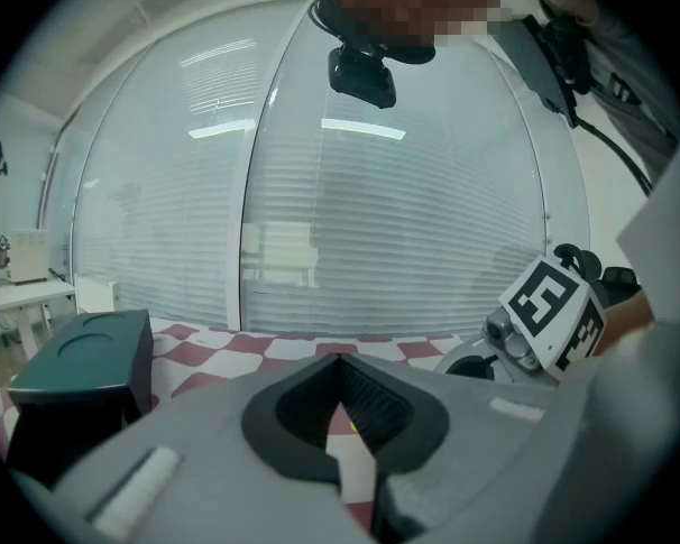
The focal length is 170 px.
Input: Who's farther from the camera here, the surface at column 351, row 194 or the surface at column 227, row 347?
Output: The surface at column 351, row 194.
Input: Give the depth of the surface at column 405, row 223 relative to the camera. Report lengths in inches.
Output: ~14.7 inches.
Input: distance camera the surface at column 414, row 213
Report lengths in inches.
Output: ~14.6 inches.
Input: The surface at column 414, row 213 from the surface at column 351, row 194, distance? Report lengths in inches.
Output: ~6.2 inches.
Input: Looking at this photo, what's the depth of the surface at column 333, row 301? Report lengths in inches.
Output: ~15.1 inches.
